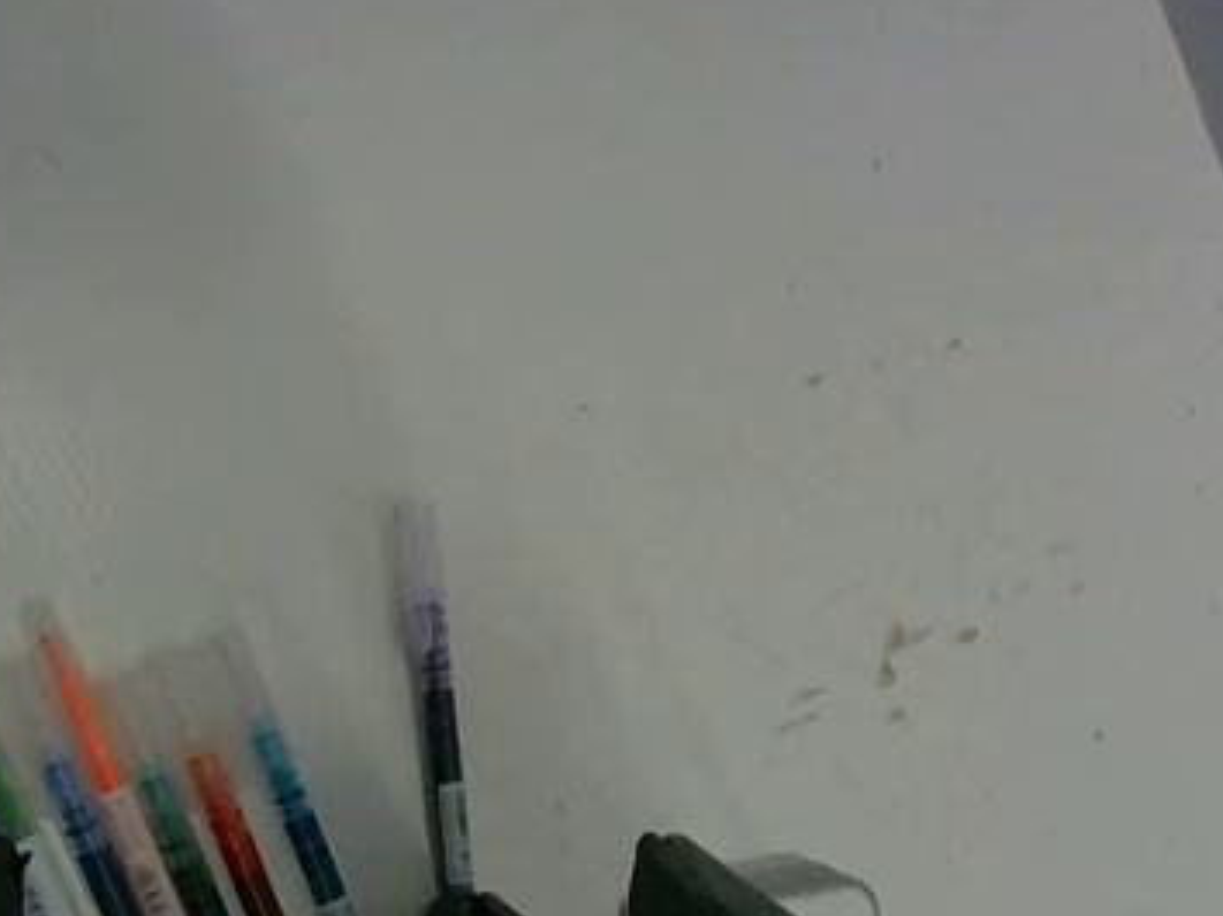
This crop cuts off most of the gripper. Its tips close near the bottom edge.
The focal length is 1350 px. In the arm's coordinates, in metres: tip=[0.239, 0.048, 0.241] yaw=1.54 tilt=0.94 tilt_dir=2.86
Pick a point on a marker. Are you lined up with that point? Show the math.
Marker: pixel (267, 737)
Going straight down, the gripper lands at: (89, 789)
Offset right in the picture ≈ 0.050 m
Offset up in the picture ≈ 0.015 m
Picture right, in the arm's axes = (cos(yaw), sin(yaw)) = (cos(1.54), sin(1.54)) = (0.031, 1.000)
Picture up, in the arm's axes = (-sin(yaw), cos(yaw)) = (-1.000, 0.031)
Move = offset right * picture right + offset up * picture up = 0.050 * (0.031, 1.000) + 0.015 * (-1.000, 0.031) = (-0.013, 0.050) m
Goal = tip + move = (0.239, 0.048) + (-0.013, 0.050) = (0.226, 0.098) m
Distance to move = sqrt((-0.013)^2 + 0.050^2) = 0.052 m
Lined up (within 0.02 m)? 0.052 >= 0.02, so no
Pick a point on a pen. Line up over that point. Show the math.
Pen: pixel (122, 696)
Going straight down, the gripper lands at: (89, 789)
Offset right in the picture ≈ 0.009 m
Offset up in the picture ≈ 0.025 m
Picture right, in the arm's axes = (cos(yaw), sin(yaw)) = (cos(1.54), sin(1.54)) = (0.031, 1.000)
Picture up, in the arm's axes = (-sin(yaw), cos(yaw)) = (-1.000, 0.031)
Move = offset right * picture right + offset up * picture up = 0.009 * (0.031, 1.000) + 0.025 * (-1.000, 0.031) = (-0.025, 0.010) m
Goal = tip + move = (0.239, 0.048) + (-0.025, 0.010) = (0.214, 0.058) m
Distance to move = sqrt((-0.025)^2 + 0.010^2) = 0.027 m
Already lined up (within 0.02 m)? 0.027 >= 0.02, so no
